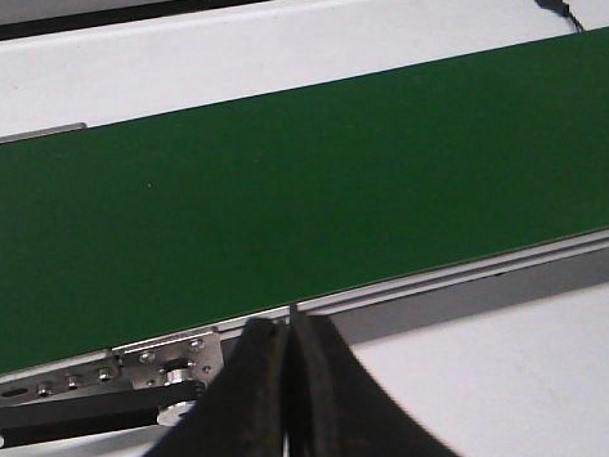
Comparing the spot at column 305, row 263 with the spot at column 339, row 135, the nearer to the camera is the spot at column 305, row 263.
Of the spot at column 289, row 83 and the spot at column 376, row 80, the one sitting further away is the spot at column 289, row 83.
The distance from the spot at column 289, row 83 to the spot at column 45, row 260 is 10.0 inches.
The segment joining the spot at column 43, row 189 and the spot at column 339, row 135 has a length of 7.0 inches.
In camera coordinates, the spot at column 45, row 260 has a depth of 13.2 inches.
